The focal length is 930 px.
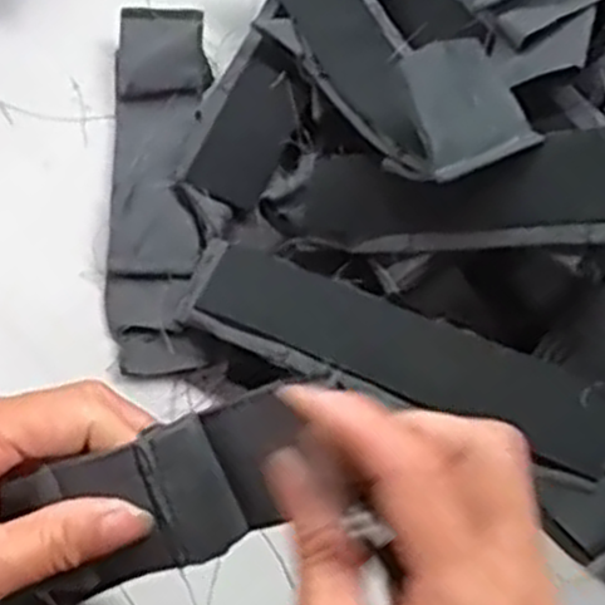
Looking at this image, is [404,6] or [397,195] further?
[404,6]

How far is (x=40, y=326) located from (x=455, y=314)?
196mm

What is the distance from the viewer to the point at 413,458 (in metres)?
0.251

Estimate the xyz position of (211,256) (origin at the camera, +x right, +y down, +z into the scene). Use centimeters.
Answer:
(-4.5, -2.2, 45.2)

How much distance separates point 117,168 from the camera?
47.7 centimetres

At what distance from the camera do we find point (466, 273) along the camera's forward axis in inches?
16.53

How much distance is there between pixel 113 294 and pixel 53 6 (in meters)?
0.182

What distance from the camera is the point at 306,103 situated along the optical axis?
473 millimetres

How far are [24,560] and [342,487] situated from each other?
0.101 meters

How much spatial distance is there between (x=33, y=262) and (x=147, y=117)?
0.325ft

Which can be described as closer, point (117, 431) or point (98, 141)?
point (117, 431)

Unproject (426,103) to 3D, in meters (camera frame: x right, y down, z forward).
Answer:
(0.048, -0.079, 0.380)

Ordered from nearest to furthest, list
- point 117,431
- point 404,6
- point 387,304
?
1. point 117,431
2. point 387,304
3. point 404,6

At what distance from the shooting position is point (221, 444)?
0.311 m

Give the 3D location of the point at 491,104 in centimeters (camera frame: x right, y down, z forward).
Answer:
(7.3, -7.9, 38.5)

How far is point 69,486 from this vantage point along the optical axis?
29.7 cm

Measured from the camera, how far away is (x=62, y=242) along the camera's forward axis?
0.465 metres

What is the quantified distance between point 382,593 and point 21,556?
0.108 m

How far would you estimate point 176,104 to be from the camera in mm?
489

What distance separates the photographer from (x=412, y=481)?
246mm

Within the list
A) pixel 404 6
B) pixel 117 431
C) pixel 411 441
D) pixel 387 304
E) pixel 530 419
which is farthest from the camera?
pixel 404 6

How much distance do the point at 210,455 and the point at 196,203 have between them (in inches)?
7.31

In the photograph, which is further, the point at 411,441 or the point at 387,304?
the point at 387,304
